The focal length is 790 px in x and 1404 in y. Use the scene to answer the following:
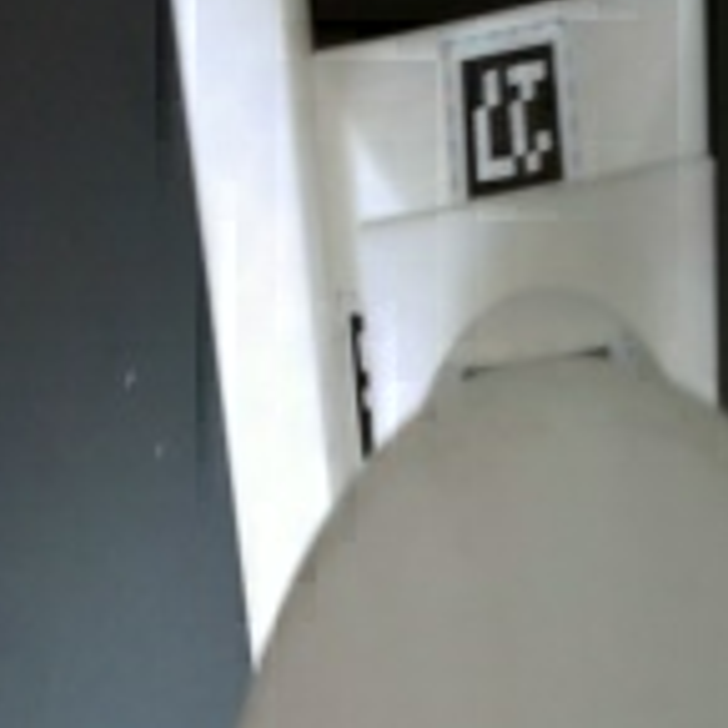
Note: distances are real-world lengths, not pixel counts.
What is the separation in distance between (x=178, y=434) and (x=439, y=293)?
0.317 feet

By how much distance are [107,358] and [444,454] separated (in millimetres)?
153

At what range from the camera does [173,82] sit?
190 millimetres

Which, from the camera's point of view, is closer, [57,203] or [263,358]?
[263,358]

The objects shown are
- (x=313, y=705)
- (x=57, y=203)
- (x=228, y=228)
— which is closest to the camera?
(x=313, y=705)

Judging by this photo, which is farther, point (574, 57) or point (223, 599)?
point (223, 599)

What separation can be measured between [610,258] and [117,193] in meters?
0.121

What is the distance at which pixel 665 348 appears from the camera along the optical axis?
0.123 m

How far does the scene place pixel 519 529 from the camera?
0.195ft

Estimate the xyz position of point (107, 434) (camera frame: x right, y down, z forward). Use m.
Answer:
(-0.063, 0.010, 0.205)

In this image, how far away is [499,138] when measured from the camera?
0.165m

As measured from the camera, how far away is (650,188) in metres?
0.120

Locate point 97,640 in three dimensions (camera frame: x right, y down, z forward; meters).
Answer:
(-0.069, 0.040, 0.213)

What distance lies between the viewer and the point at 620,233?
0.122 meters

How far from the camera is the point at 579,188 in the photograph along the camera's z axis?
122 mm

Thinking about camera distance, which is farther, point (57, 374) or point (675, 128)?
point (57, 374)

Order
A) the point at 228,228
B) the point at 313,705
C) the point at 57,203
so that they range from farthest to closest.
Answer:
the point at 57,203 > the point at 228,228 > the point at 313,705

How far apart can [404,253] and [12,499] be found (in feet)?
0.423

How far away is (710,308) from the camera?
12.2 centimetres

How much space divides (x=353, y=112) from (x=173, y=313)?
0.182ft

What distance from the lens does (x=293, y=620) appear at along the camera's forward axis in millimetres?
65

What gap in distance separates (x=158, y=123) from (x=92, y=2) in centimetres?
2.0

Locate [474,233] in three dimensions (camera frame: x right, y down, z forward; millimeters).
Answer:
(17, -12, 125)
